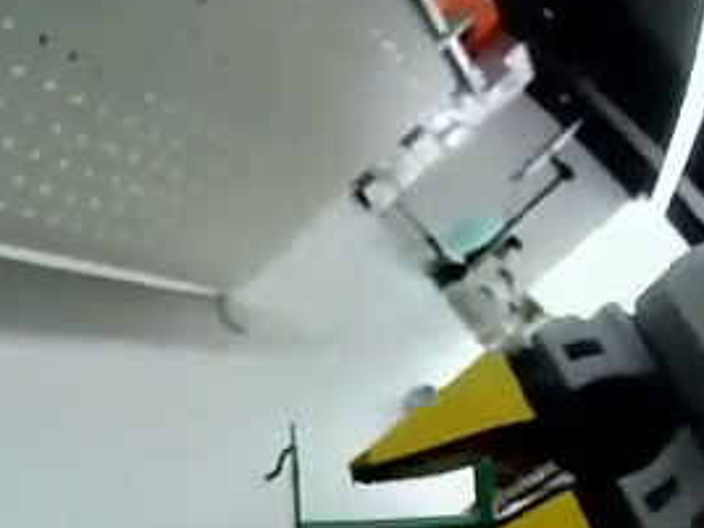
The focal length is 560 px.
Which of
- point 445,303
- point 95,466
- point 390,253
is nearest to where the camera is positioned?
point 95,466

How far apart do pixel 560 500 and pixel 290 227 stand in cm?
53.6

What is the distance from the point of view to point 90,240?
0.444m

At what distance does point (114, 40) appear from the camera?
0.315 metres

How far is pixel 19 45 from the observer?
272mm

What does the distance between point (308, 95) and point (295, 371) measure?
344mm

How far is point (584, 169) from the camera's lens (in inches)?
206.17

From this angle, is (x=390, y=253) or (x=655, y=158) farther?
(x=655, y=158)

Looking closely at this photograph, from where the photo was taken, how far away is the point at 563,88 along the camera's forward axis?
194.01 inches

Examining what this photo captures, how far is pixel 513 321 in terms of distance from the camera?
11.799ft

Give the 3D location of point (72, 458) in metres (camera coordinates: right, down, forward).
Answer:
(-0.180, 0.127, 0.315)

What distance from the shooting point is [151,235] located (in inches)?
19.28

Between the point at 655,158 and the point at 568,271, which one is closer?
the point at 655,158

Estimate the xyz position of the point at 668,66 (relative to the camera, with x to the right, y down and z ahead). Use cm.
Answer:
(222.5, -136.3, 325.1)

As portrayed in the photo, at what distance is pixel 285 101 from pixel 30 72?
0.220 m

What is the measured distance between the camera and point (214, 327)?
1.944 feet

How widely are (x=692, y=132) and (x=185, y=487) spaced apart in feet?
13.096
